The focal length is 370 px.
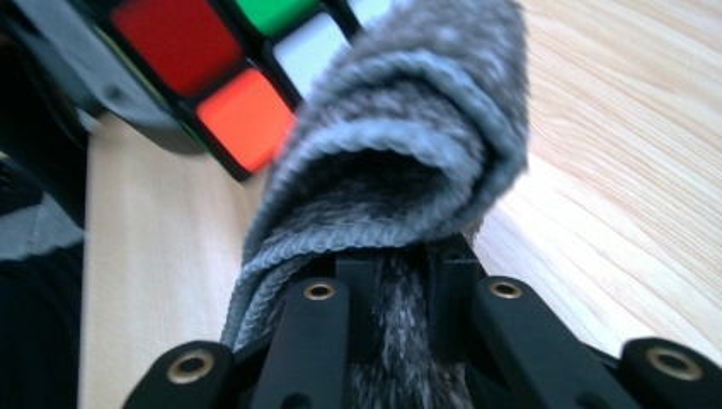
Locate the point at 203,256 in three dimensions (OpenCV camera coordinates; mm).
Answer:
(-81, 27, 191)

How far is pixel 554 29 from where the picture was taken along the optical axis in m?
0.283

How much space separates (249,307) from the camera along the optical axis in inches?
3.47

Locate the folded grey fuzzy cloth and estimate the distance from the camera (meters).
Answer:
(401, 144), 0.067 meters

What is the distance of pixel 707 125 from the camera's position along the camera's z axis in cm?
21.1

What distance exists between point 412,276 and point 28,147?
424 mm

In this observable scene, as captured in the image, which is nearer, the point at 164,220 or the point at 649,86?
the point at 164,220

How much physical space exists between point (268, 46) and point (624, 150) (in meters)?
0.200

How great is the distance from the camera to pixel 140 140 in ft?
0.823

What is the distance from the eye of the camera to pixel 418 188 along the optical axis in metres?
0.081

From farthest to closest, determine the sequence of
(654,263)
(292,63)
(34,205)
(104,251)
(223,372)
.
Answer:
(34,205), (104,251), (654,263), (292,63), (223,372)

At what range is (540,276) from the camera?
167mm

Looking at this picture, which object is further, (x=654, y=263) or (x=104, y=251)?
(x=104, y=251)

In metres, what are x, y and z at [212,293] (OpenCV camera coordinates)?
(-0.071, 0.043, 0.178)

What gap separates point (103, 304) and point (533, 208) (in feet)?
0.721

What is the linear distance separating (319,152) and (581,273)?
0.480ft

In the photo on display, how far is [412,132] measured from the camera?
0.218 ft

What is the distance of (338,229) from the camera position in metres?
0.081
